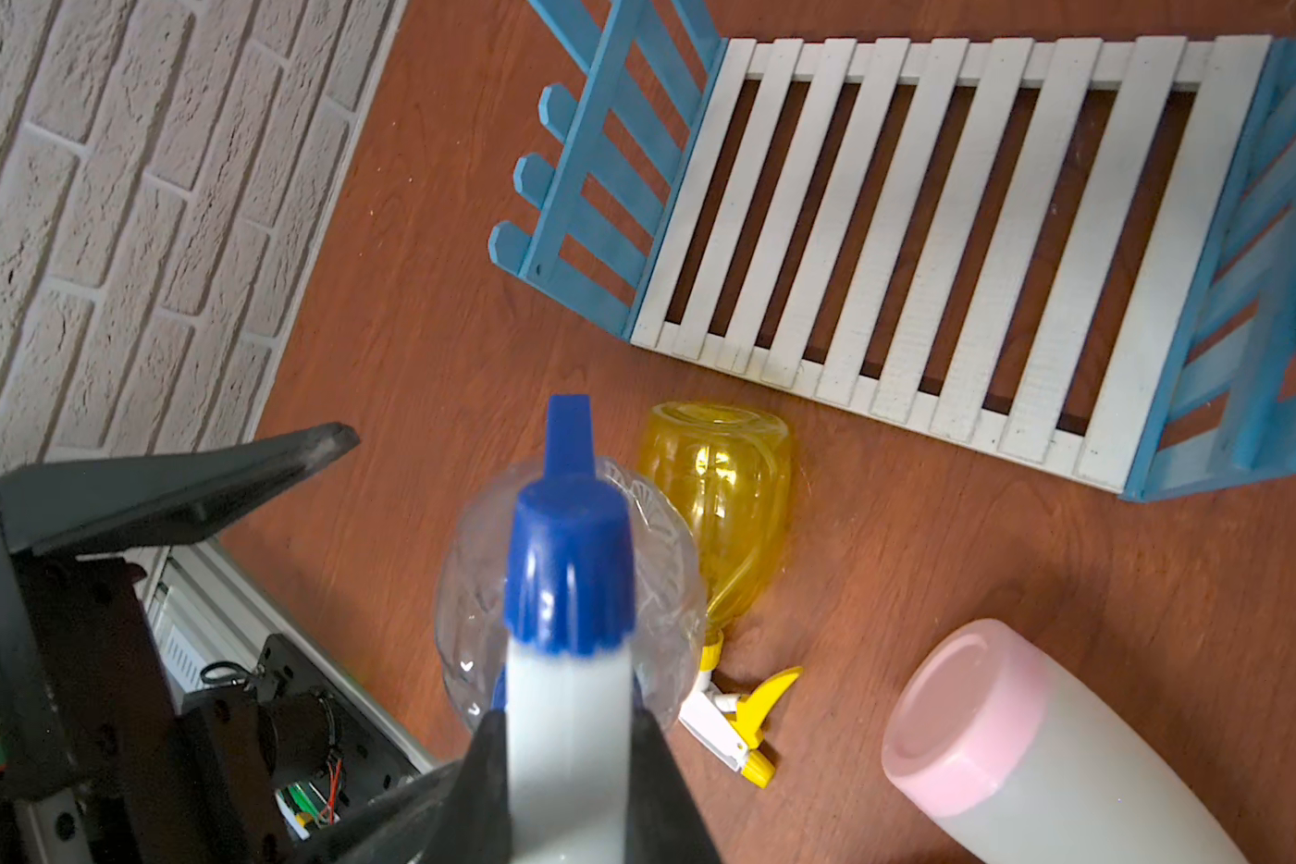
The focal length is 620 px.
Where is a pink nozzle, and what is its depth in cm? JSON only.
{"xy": [970, 709], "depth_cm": 25.6}
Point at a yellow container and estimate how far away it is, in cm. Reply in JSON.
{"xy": [718, 455], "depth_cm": 33.1}
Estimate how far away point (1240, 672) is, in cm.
27.6
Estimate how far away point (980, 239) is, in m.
0.35
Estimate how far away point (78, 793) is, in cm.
15.0
